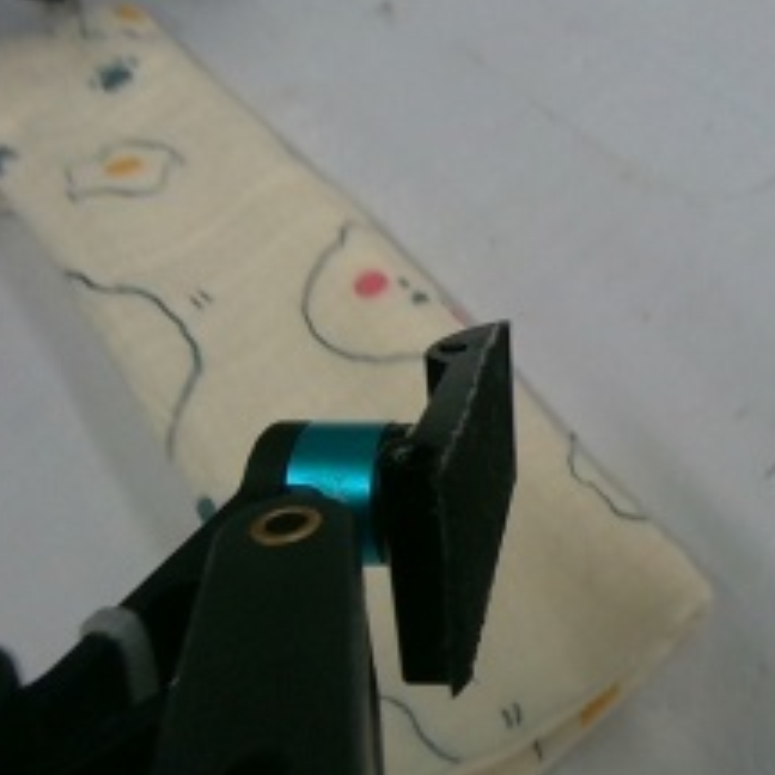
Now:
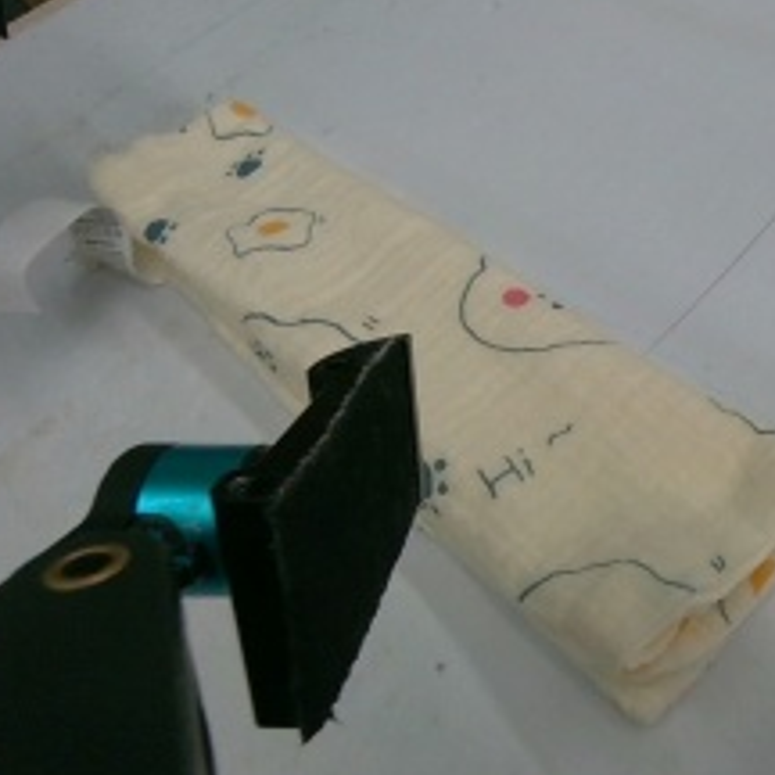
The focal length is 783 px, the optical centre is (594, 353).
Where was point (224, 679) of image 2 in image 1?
hidden
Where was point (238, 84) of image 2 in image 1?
out of view
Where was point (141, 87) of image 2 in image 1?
out of view
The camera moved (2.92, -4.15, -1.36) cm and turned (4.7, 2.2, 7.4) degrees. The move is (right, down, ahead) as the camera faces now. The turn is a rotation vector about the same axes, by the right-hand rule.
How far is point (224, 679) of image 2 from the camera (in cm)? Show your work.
Same point in image 1: hidden, so can't triangulate
Depth by eye ≈ 19.6 cm
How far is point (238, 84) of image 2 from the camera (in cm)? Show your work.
Same point in image 1: out of view, so can't triangulate
Depth by eye ≈ 37.5 cm
